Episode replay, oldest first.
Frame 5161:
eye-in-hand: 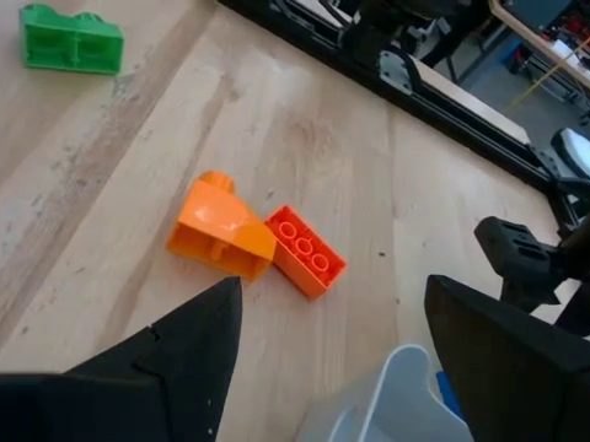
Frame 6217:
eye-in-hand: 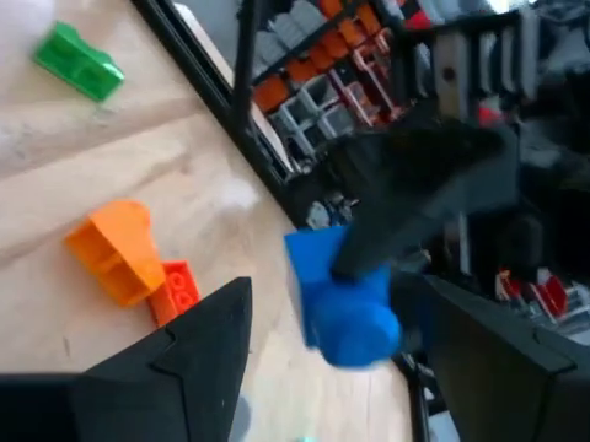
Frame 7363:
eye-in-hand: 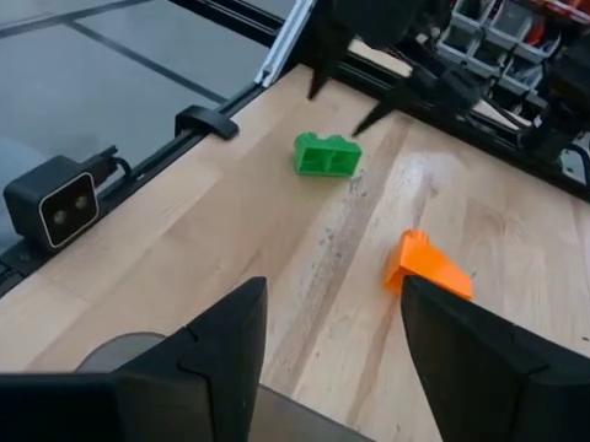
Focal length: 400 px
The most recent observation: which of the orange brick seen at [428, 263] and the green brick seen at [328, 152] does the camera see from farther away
the green brick

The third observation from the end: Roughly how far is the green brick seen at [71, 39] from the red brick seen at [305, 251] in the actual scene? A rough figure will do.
0.22 metres

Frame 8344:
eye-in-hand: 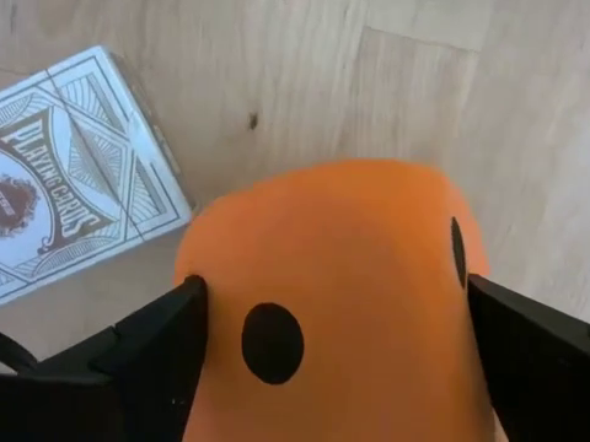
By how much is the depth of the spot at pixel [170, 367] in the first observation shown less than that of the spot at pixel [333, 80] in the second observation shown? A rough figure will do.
2.18 metres

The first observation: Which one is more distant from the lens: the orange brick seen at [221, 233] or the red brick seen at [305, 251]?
the red brick

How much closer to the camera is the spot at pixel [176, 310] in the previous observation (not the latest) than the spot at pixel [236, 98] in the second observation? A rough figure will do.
0.27 metres

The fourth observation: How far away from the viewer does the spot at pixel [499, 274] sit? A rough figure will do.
0.16 metres

